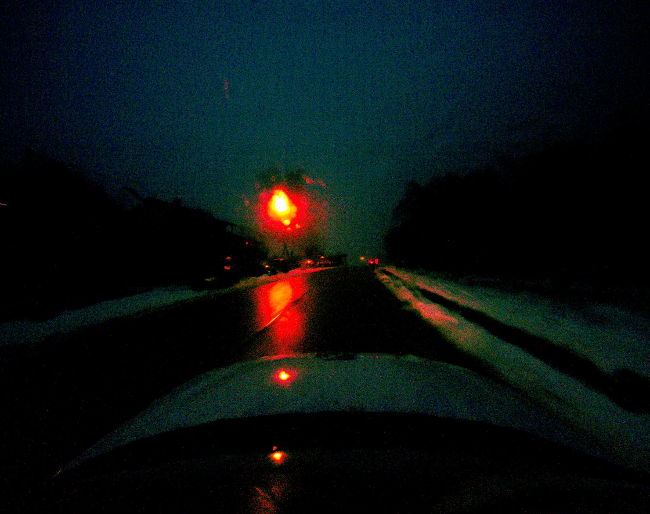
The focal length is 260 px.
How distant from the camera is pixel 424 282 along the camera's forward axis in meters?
12.4

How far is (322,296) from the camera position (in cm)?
1005

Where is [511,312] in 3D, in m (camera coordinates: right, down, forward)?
(4.06, 1.20, 5.59)

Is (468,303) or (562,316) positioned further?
(468,303)

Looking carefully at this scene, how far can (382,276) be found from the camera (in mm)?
16659

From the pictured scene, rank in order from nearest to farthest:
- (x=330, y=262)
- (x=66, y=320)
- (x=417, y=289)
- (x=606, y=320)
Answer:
(x=606, y=320) < (x=66, y=320) < (x=417, y=289) < (x=330, y=262)

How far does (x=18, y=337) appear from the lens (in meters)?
4.79

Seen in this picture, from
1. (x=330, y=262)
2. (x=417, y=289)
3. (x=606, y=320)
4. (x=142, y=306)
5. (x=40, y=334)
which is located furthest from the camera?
(x=330, y=262)

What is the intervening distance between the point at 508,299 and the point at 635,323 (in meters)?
2.38

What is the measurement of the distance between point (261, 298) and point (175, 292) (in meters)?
3.42

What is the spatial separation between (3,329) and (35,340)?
1.26 meters

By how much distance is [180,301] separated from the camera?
8.62 metres

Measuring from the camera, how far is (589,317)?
5.49 m

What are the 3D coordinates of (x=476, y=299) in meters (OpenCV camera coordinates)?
(4.26, 1.17, 7.20)

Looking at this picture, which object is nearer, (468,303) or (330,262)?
(468,303)

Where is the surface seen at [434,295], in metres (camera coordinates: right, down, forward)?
(3.87, 1.33, 9.08)

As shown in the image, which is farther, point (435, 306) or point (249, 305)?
point (249, 305)

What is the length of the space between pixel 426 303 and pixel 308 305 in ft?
11.2

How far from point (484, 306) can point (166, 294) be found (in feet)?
34.6

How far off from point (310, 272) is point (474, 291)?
63.5 feet

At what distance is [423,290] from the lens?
1041cm

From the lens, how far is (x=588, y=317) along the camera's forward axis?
5349 mm

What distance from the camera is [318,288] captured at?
12.6 m
